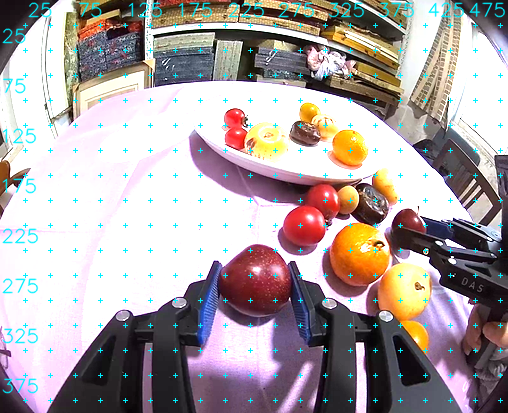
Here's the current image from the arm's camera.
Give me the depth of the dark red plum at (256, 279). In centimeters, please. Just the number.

9.4

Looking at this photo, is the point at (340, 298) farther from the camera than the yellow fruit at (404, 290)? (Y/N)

Y

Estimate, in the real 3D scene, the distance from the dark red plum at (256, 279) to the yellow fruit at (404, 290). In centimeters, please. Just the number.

10.0

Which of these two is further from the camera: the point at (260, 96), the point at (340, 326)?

point at (260, 96)

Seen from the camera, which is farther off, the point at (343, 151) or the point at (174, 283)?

point at (343, 151)

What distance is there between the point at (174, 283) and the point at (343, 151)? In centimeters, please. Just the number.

22.1

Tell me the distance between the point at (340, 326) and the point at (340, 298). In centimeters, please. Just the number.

7.1

